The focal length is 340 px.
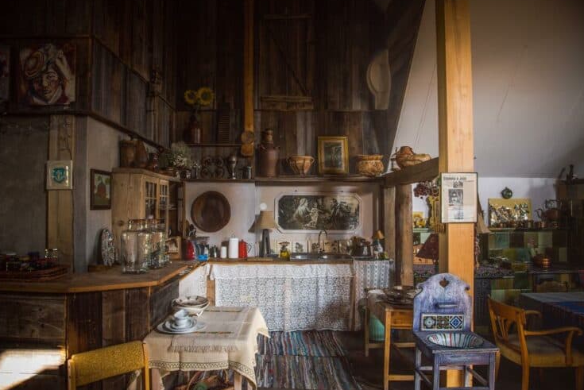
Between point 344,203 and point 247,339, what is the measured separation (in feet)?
14.0

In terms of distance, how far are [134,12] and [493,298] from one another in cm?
708

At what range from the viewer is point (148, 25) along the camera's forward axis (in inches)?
207

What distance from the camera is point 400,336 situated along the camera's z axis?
4.95m

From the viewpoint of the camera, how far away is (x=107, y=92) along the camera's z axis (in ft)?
12.7

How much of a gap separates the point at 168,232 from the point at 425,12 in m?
5.10

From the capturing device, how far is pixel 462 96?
11.6 ft

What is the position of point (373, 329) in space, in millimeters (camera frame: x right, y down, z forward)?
(1215, 1997, 5105)

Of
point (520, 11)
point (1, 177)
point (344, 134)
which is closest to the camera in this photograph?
point (1, 177)

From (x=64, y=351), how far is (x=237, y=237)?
3826mm

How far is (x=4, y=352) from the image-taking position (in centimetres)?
241

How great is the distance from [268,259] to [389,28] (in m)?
4.66

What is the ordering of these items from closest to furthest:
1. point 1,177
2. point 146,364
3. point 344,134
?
point 146,364, point 1,177, point 344,134

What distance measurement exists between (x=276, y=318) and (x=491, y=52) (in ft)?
16.8

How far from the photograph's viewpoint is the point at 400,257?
584 centimetres

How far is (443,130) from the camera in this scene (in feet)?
11.7

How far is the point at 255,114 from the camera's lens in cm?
652

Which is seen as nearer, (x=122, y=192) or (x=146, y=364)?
(x=146, y=364)

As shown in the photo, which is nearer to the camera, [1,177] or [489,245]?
[1,177]

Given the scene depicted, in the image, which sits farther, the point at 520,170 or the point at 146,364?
the point at 520,170

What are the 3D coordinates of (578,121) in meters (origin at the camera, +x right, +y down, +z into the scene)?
(4.78, -1.22, 5.86)

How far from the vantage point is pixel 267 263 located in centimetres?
569

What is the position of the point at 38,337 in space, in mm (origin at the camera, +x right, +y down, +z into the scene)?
(-1812, 1017, 2412)
